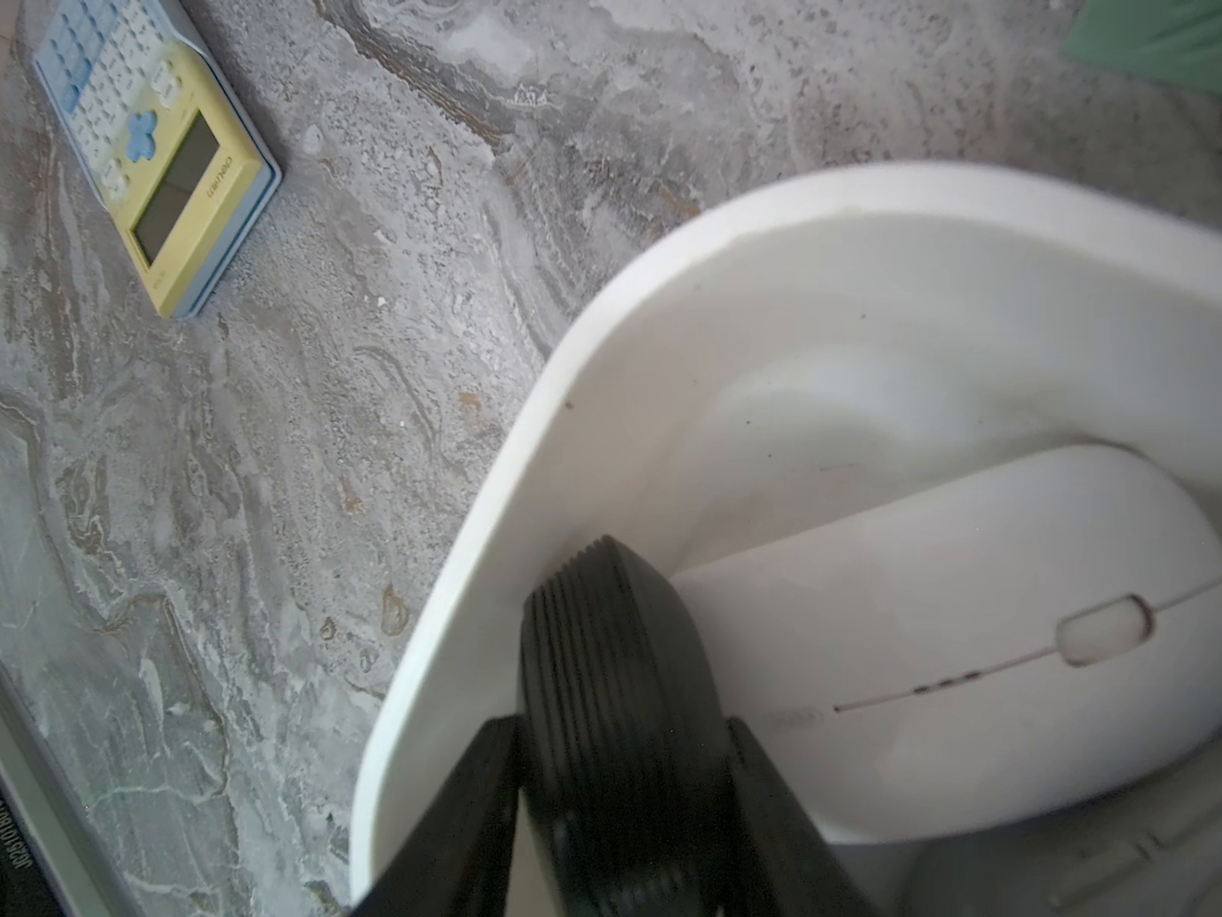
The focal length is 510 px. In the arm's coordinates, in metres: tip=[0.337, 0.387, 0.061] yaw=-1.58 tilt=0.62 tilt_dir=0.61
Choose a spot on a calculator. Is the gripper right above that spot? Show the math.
Calculator: pixel (182, 170)
Where the gripper would land: (621, 744)
Error right in the picture: about -0.204 m
Error up in the picture: about 0.159 m
Picture right, in the arm's axes = (cos(yaw), sin(yaw)) = (cos(-1.58), sin(-1.58)) = (-0.009, -1.000)
Picture up, in the arm's axes = (-sin(yaw), cos(yaw)) = (1.000, -0.009)
Move = error right * picture right + error up * picture up = -0.204 * (-0.009, -1.000) + 0.159 * (1.000, -0.009) = (0.161, 0.203) m
New position = tip + move = (0.337, 0.387) + (0.161, 0.203) = (0.498, 0.590) m
Length of the move = sqrt(0.161^2 + 0.203^2) = 0.259 m
Lined up (within 0.02 m)? 0.259 >= 0.02, so no
